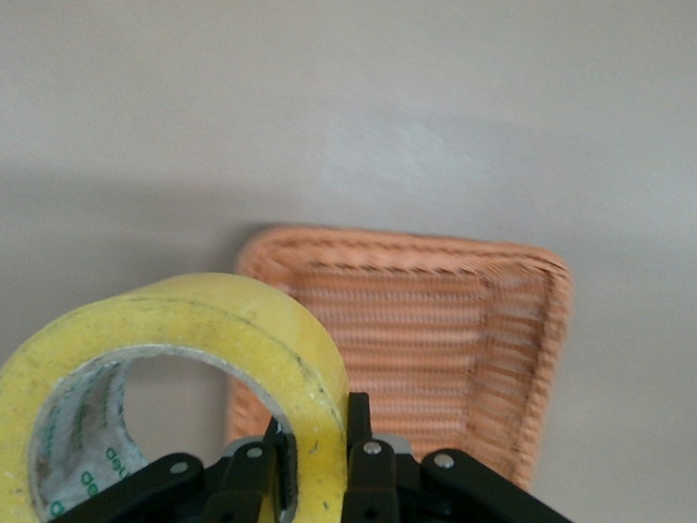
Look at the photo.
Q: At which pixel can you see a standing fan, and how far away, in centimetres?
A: Can't see any standing fan.
Q: Determine whether the tape at pixel (x=208, y=326) is positioned at a distance of less than 7 cm from the camera. Return a boolean.
A: False
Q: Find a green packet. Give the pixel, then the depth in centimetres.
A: Not in frame.
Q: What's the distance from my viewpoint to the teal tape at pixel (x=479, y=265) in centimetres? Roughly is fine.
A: Not found.
Q: Point to the basket.
A: (x=436, y=339)
Q: Find the depth of the spot at pixel (x=332, y=314). Answer in centimetres. Roughly is fine.
A: Roughly 35 cm.
